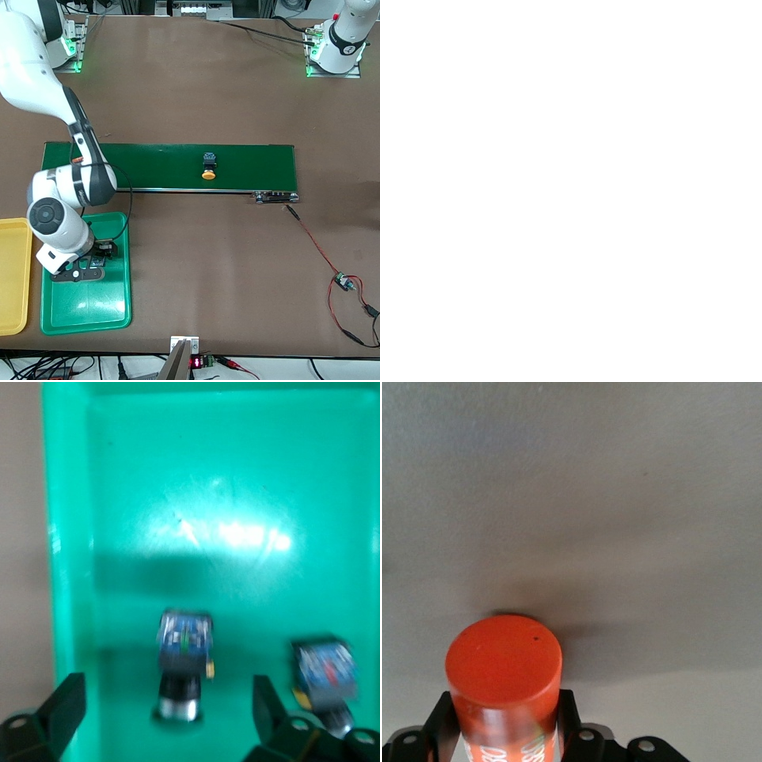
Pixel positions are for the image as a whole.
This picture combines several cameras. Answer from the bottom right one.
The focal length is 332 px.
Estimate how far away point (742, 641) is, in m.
0.140
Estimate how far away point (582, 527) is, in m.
0.117
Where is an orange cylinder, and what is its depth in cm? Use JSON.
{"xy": [503, 690], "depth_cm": 11.6}
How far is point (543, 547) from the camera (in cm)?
12.4
